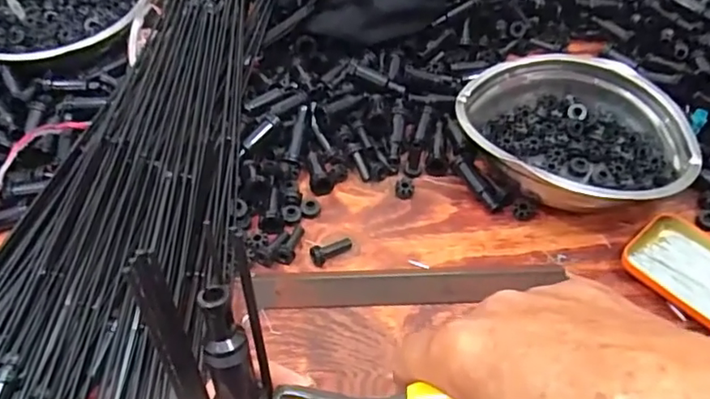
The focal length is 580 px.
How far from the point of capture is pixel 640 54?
69.8 cm

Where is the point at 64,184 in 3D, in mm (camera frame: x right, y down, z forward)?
(-264, -14, 523)

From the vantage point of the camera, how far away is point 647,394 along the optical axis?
0.522 feet

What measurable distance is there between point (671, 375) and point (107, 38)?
68.3 centimetres

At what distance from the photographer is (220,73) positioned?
2.032ft

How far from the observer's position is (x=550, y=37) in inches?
28.88

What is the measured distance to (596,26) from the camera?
727 mm

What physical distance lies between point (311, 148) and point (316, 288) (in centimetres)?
17.0

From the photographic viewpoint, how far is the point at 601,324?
189 mm

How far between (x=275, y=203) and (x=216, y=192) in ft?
0.185

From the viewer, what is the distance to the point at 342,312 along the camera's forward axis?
19.31 inches

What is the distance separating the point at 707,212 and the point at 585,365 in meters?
0.448

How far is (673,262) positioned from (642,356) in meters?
0.395

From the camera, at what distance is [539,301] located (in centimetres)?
21.1

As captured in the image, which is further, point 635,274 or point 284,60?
point 284,60

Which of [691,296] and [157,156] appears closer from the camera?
[691,296]

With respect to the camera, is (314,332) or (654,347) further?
(314,332)

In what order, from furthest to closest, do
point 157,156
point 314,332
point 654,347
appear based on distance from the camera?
point 157,156, point 314,332, point 654,347

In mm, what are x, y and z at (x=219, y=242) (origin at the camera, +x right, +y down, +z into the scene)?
(-121, 39, 514)

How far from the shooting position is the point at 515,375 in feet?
0.599

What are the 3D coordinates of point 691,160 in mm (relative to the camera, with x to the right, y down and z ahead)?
(311, -36, 532)

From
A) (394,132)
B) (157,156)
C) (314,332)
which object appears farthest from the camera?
(394,132)

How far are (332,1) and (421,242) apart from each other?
12.51 inches
